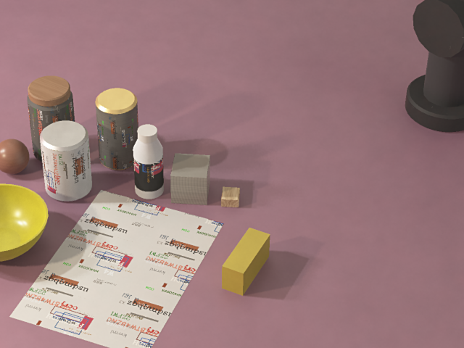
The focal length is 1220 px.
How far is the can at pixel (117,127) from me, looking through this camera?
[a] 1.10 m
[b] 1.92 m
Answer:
b
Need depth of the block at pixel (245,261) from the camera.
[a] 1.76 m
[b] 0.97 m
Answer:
a
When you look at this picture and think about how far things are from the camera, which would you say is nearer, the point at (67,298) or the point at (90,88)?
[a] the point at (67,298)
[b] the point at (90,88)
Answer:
a
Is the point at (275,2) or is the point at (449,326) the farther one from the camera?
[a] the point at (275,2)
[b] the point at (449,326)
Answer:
a
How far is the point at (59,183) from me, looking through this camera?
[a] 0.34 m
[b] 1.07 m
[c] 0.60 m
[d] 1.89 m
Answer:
d
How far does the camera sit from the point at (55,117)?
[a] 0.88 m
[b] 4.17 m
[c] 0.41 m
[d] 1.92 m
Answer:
d
